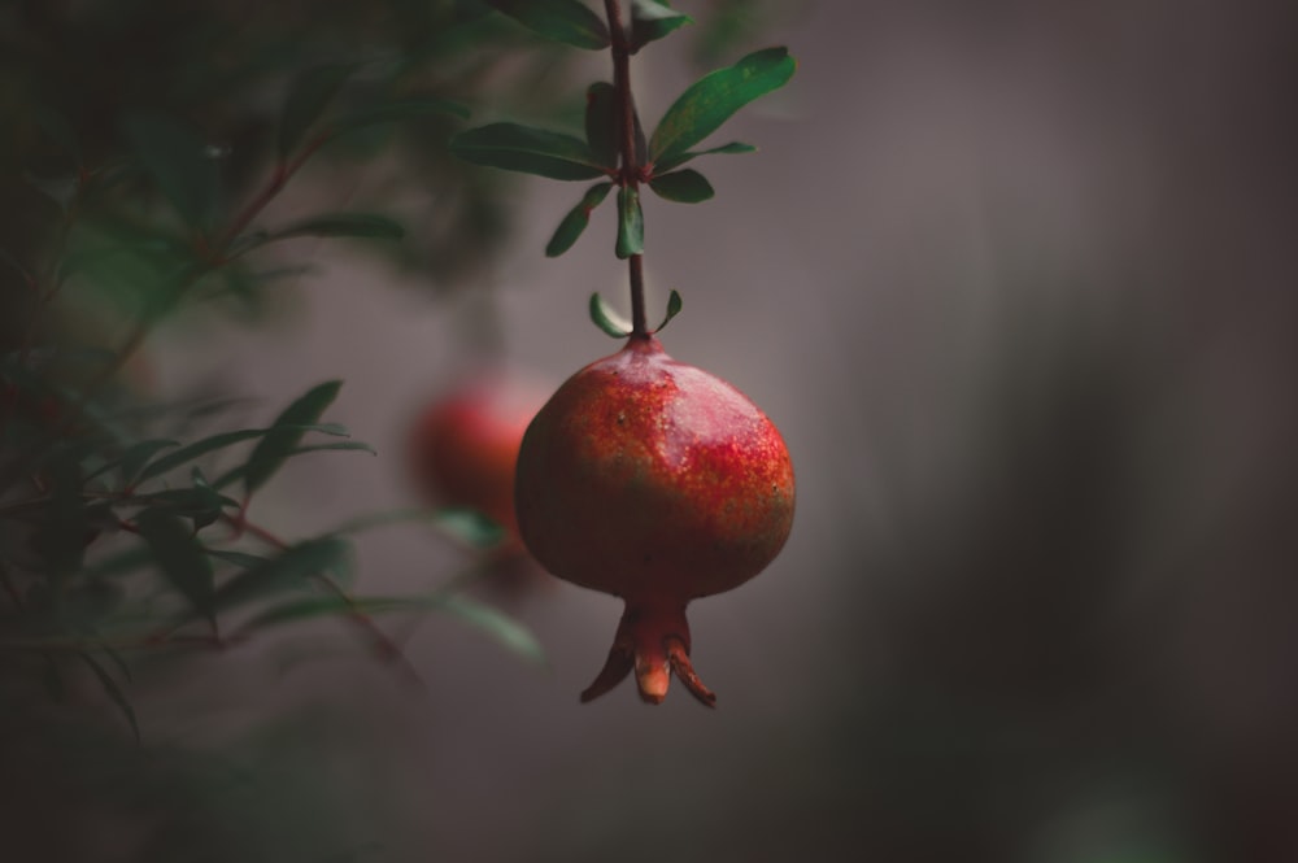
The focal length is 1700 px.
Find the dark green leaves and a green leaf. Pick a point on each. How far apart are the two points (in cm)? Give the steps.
Dark green leaves: at (528, 151), depth ≈ 43.9 cm
Green leaf: at (229, 441), depth ≈ 45.6 cm
Difference in the image plane ≈ 11.1 cm
Depth difference = 45.6 - 43.9 = 1.7 cm
Straight-line distance = sqrt(difference in the image plane^2 + depth difference^2) = sqrt(11.1^2 + 1.7^2) = 11.2 cm
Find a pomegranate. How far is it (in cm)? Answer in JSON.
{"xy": [653, 501], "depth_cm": 41.4}
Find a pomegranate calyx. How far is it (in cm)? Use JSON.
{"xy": [650, 656], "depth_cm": 44.2}
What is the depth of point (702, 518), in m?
0.418
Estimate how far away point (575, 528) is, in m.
0.419
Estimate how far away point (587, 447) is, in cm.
41.7
